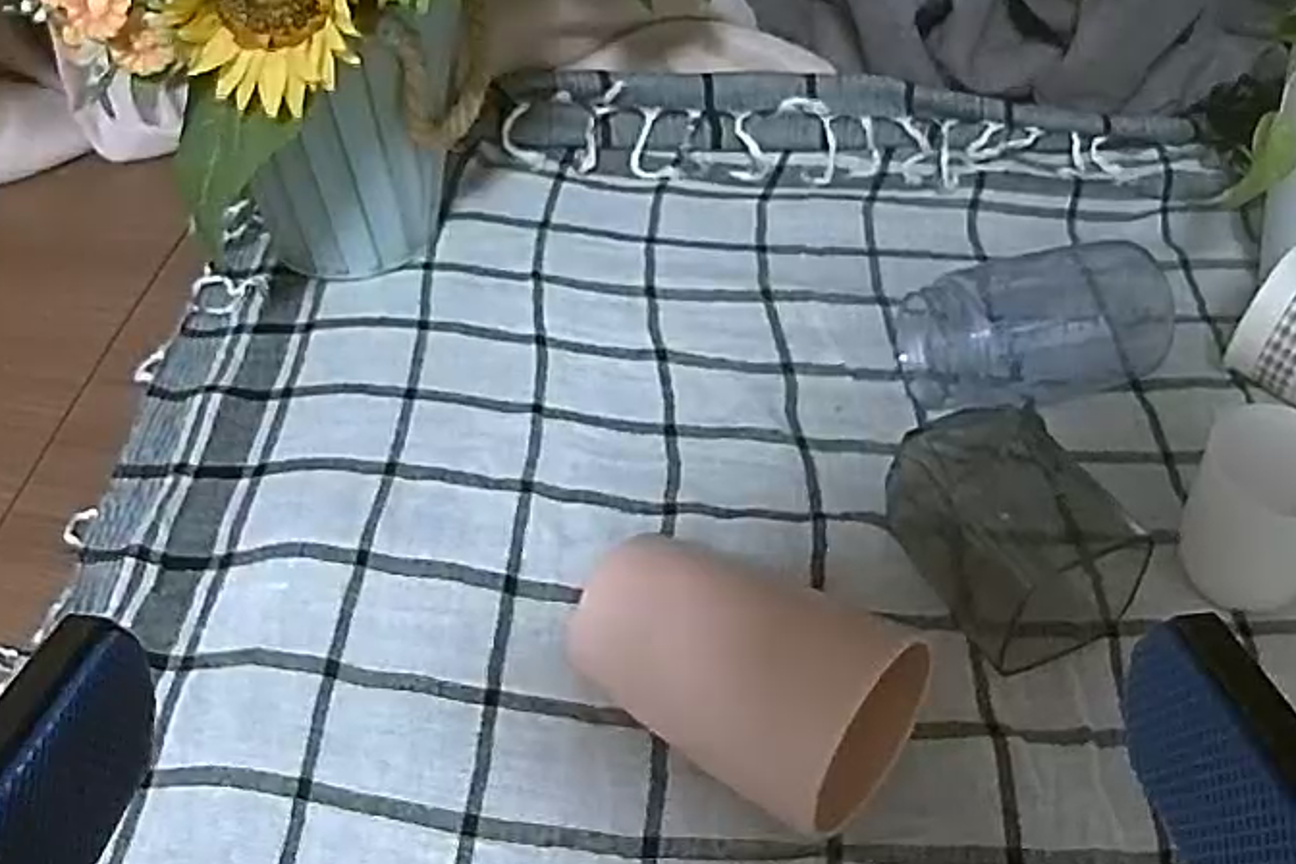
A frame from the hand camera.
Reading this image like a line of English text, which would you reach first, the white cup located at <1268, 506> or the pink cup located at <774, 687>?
the pink cup
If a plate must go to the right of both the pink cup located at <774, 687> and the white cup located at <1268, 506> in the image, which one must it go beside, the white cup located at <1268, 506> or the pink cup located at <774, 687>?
the white cup
